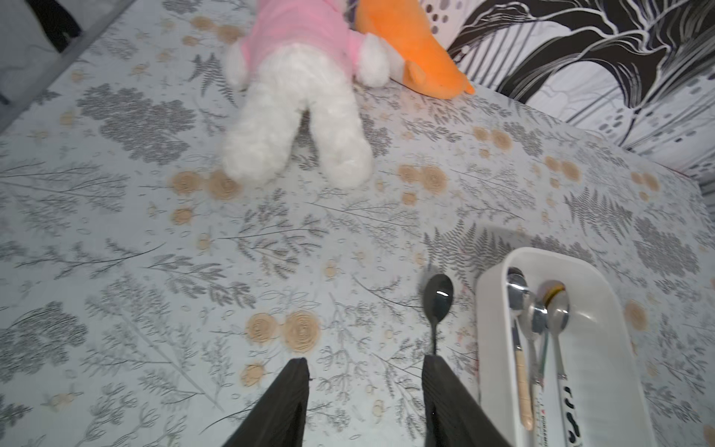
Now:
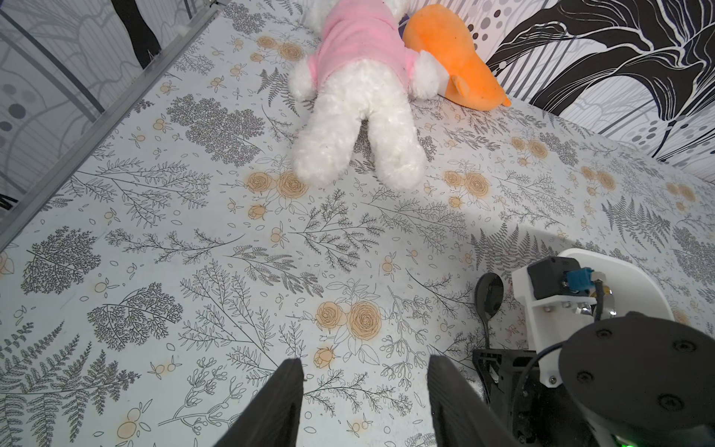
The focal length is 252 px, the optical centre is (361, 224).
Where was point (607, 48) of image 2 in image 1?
[570, 32]
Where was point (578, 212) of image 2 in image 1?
[539, 205]
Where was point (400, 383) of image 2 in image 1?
[337, 396]
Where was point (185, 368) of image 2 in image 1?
[87, 396]
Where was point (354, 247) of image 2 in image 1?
[294, 252]
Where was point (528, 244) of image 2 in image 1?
[486, 240]
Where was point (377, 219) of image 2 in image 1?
[321, 220]
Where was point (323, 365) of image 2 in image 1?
[251, 383]
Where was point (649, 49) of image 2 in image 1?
[613, 33]
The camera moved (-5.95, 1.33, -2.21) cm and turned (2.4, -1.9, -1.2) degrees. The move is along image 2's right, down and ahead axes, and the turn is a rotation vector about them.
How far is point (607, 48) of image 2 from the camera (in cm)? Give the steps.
In image 1: (570, 32)
Lens distortion: small, but non-square pixels can throw off triangulation
Estimated depth ≈ 41.8 cm
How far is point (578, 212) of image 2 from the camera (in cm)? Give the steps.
In image 1: (539, 205)
Lens distortion: small
With the camera's turn undone = (539, 205) rotated by (-2.4, 1.9, 1.2) degrees = (552, 219)
Disparity in x = 552 − 578 = -26 px
Pixels from centre = 552 − 361 = 191 px
Depth = (focal length × move right − pixels from centre × move ahead) ÷ disparity = (252 × (-5.95) − 191 × (-2.21)) ÷ (-26) = (-1499.4 − (-422.11)) ÷ (-26) = -1077.29 ÷ (-26) = 41.4 cm
